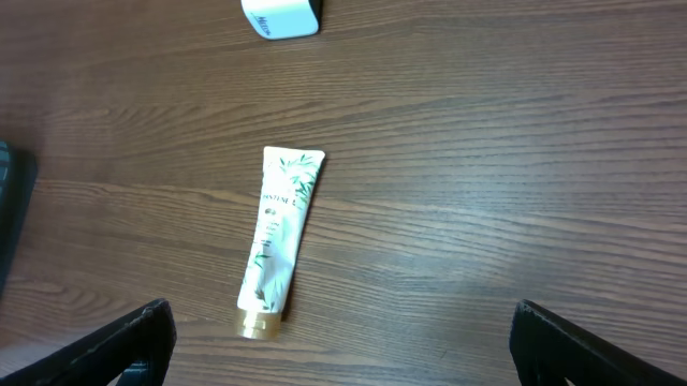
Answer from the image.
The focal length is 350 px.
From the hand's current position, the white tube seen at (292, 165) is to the left.
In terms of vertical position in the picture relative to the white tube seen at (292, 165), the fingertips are further down.
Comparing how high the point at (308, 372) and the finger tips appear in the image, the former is lower.
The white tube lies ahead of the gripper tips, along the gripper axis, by 31 centimetres.
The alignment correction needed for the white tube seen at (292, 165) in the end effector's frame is 6 centimetres left and 7 centimetres down.
